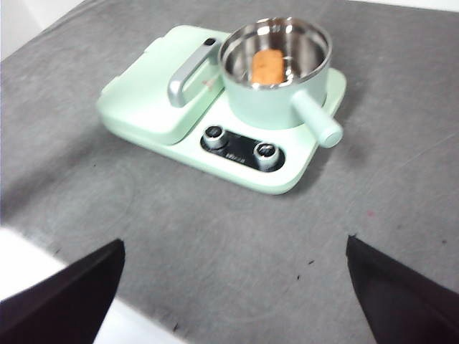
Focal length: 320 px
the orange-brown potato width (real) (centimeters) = 4.4
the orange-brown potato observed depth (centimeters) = 43.9
